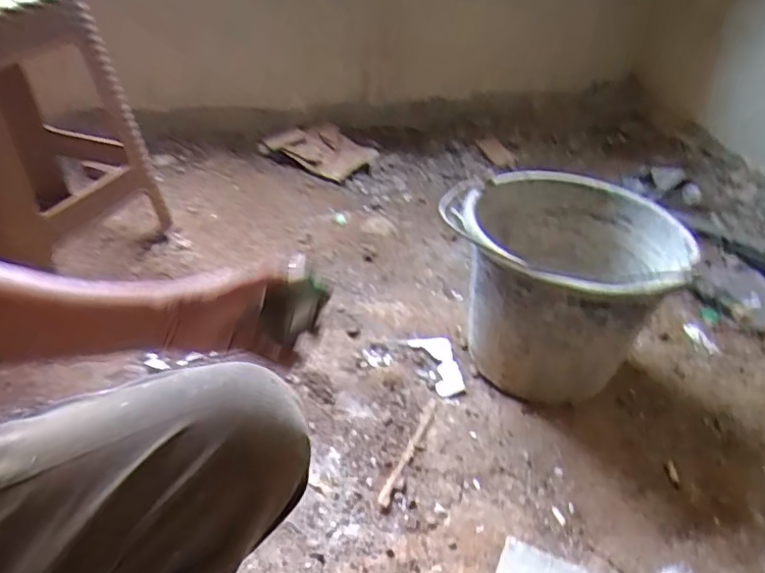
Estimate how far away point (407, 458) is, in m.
0.853
